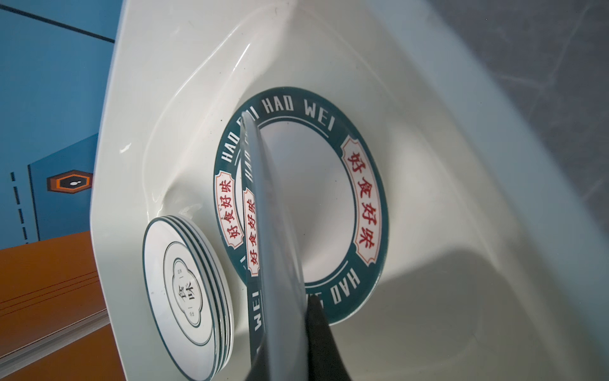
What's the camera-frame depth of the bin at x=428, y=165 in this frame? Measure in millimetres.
121 mm
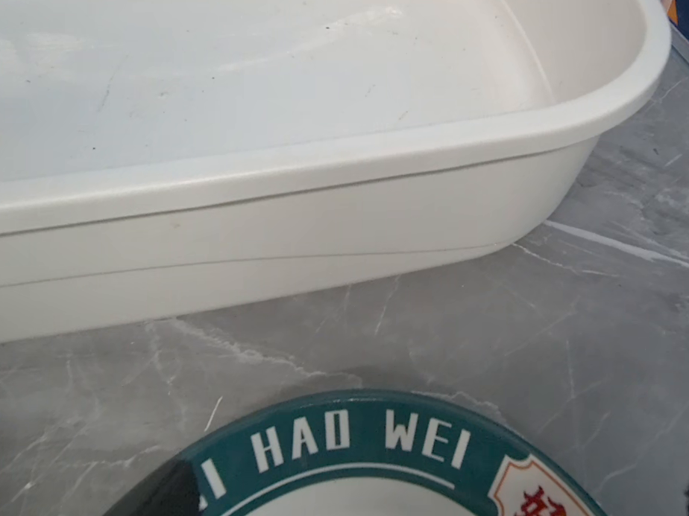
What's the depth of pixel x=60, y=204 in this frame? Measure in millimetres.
133 mm
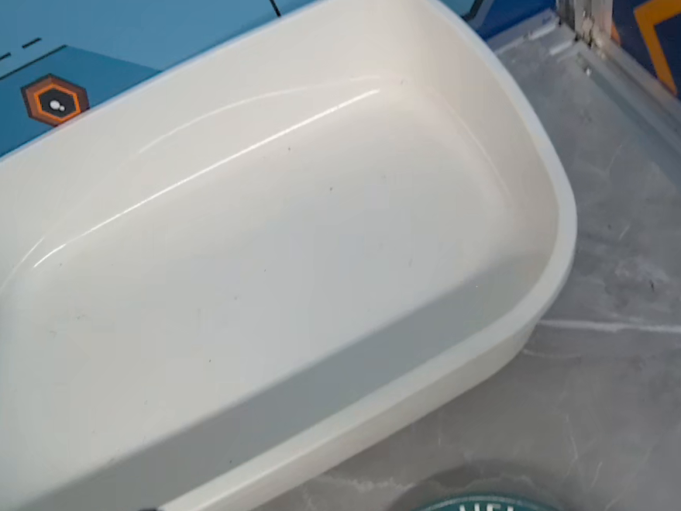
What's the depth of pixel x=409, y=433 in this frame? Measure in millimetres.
316 mm
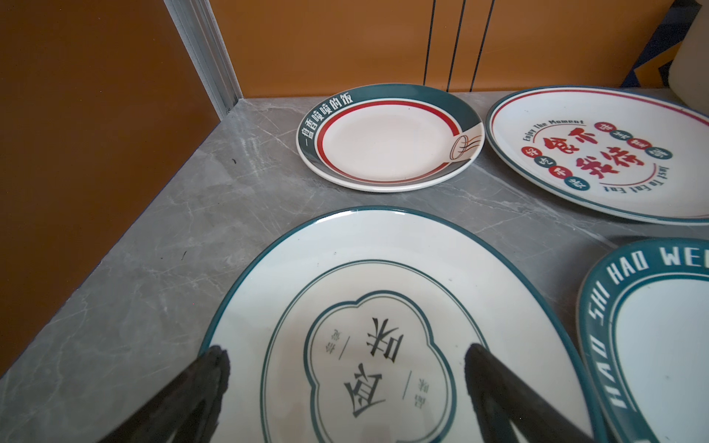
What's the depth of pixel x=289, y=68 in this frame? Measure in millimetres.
414 mm
